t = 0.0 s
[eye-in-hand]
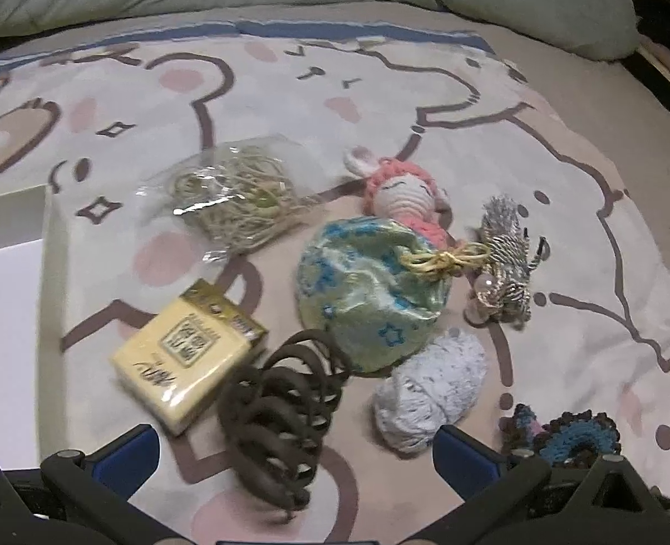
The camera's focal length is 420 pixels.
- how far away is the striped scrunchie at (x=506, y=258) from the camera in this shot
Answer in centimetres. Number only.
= 29.1
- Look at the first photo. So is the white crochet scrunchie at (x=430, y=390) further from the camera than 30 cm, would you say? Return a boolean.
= false
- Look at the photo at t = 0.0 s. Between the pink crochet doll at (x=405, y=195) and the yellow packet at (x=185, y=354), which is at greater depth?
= pink crochet doll
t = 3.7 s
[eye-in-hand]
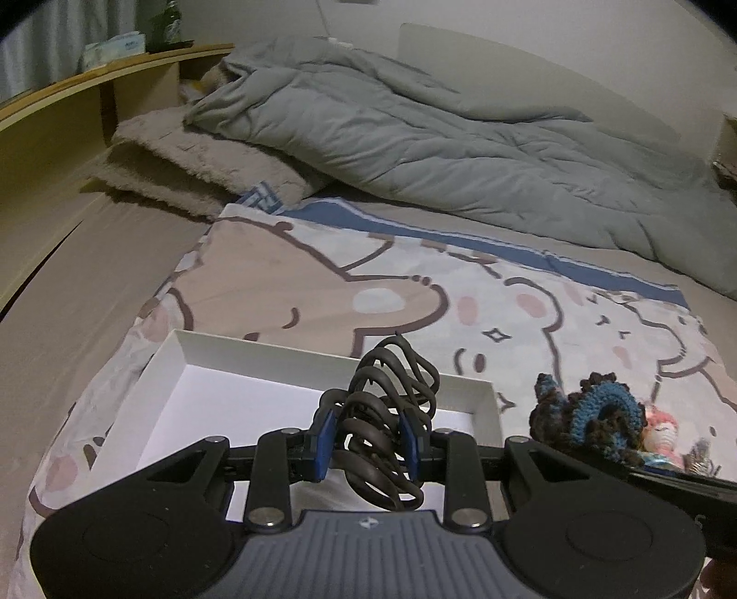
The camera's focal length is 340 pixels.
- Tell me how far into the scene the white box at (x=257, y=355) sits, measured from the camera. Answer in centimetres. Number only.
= 31.3
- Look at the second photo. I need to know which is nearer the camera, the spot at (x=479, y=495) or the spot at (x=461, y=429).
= spot at (x=479, y=495)
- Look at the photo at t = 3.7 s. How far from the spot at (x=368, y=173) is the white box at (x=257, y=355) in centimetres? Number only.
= 43.2
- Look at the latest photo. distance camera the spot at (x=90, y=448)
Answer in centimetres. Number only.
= 22.6
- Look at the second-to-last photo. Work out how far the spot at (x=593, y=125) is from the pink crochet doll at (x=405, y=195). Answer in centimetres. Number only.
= 50.6
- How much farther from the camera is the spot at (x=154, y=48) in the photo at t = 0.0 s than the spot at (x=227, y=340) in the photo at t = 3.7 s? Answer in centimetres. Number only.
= 8.7
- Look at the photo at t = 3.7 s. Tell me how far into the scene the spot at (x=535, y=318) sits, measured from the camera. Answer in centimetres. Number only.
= 43.2
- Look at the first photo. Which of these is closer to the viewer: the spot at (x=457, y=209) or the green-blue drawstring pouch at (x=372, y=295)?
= green-blue drawstring pouch at (x=372, y=295)
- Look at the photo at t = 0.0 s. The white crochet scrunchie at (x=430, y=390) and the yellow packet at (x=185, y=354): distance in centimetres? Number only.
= 13.1
